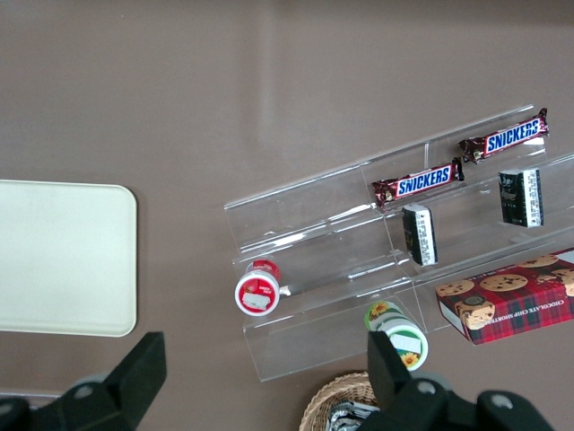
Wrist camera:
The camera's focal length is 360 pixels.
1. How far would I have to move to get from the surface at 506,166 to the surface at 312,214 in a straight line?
12.2 inches.
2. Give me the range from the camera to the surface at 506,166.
21.9 inches.
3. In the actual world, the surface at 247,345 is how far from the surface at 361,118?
16.6 inches.
